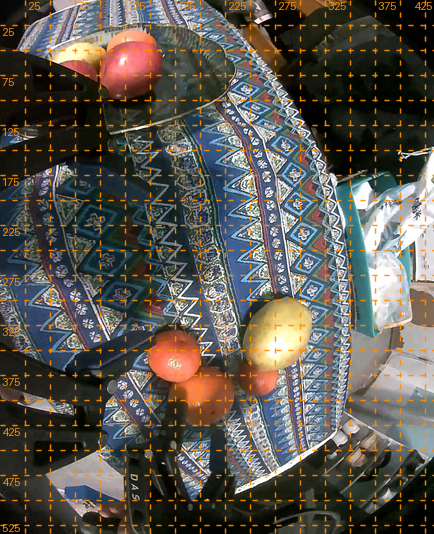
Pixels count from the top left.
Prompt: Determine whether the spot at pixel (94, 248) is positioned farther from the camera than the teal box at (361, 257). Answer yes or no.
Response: No.

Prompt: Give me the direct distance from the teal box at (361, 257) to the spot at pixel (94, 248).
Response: Straight-line distance, the teal box at (361, 257) to the spot at pixel (94, 248): 41.8 centimetres.

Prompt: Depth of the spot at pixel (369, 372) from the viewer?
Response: The distance between the lens and the spot at pixel (369, 372) is 102.8 centimetres.

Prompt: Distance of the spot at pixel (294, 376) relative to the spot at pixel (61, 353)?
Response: The distance of the spot at pixel (61, 353) from the spot at pixel (294, 376) is about 30.0 centimetres.

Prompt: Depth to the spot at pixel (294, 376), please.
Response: The z-distance from the camera to the spot at pixel (294, 376) is 25.3 centimetres.

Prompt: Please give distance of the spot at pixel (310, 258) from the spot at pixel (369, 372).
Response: As the crow flies, the spot at pixel (310, 258) to the spot at pixel (369, 372) is 158.2 centimetres.

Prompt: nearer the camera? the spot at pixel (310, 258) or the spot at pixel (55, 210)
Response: Comparing the spot at pixel (310, 258) with the spot at pixel (55, 210), the nearer to the camera is the spot at pixel (55, 210).

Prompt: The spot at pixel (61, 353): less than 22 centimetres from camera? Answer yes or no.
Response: Yes.

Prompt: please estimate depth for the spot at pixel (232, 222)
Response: From where the picture was taken, the spot at pixel (232, 222) is about 19.2 centimetres away.

